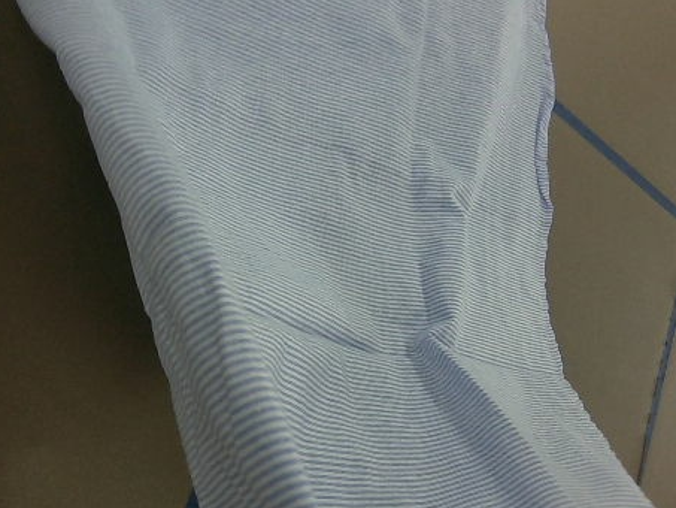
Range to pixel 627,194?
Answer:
Depth: 583 millimeters.
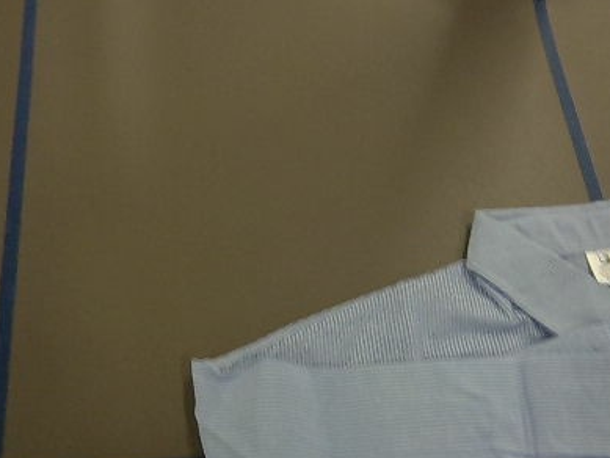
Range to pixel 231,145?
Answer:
Depth: 520 millimeters.
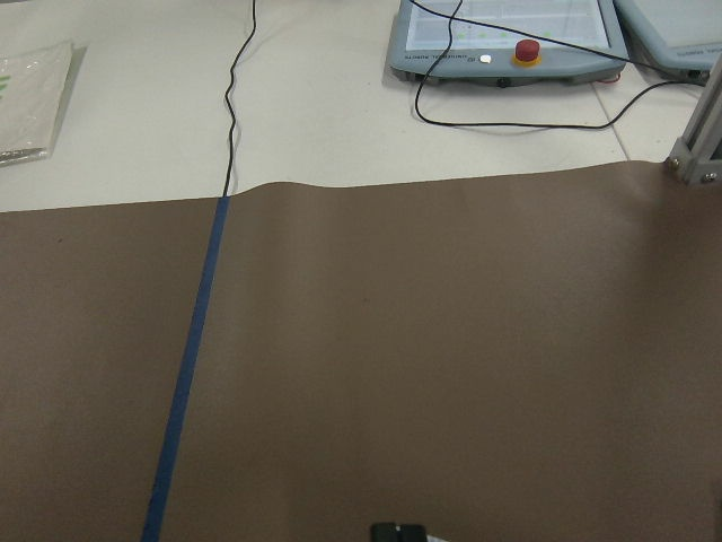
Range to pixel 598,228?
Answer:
Depth: 389 millimeters.
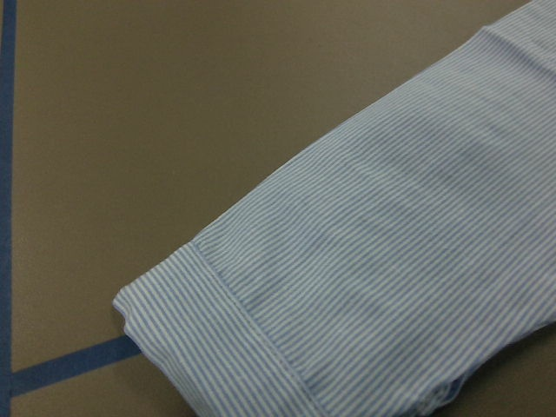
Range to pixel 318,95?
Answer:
Depth: 247 millimeters.
